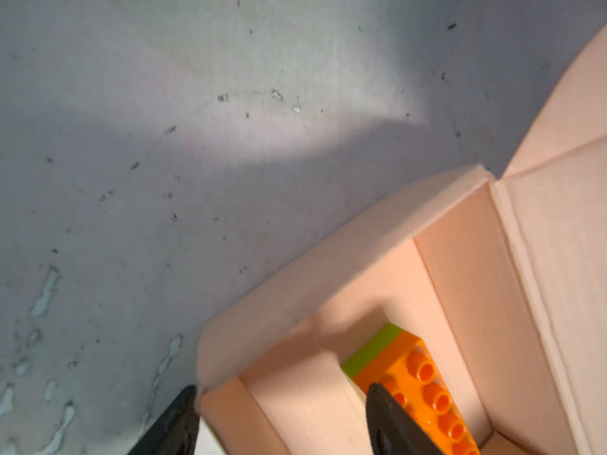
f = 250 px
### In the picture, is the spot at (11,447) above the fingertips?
No.

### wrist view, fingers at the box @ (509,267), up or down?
It has to go up to point at the box.

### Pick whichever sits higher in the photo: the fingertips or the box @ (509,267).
The box @ (509,267) is higher in the photo.

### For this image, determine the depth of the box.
The camera is 0.091 metres from the box.

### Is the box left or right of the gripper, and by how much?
That's 0.082 metres right.

